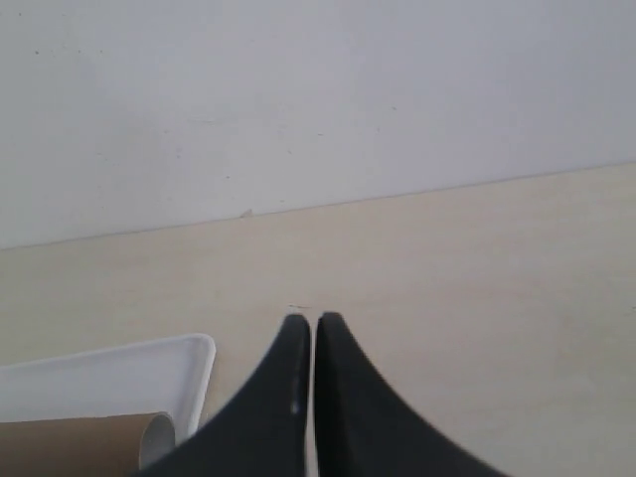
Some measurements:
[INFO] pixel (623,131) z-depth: 608 mm.
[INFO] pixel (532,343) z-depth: 393 mm.
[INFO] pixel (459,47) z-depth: 585 mm.
